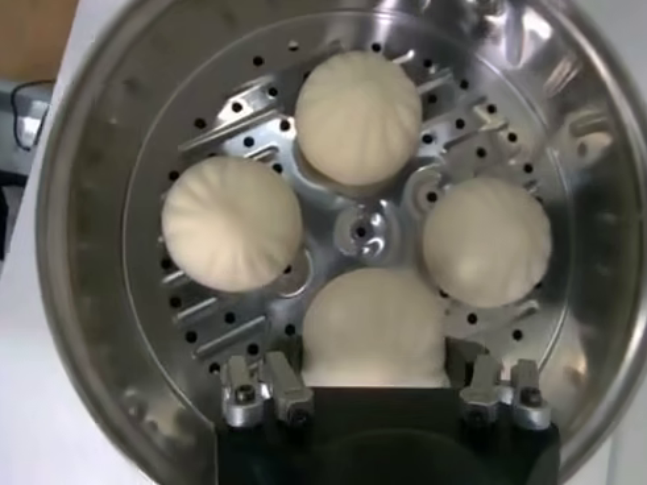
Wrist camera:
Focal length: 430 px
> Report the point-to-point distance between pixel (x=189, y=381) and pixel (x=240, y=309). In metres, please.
0.051
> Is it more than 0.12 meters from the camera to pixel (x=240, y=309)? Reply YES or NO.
YES
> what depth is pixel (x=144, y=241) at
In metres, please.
0.267
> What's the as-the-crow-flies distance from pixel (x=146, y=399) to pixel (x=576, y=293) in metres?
0.248
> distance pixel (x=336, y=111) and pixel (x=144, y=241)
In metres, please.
0.139
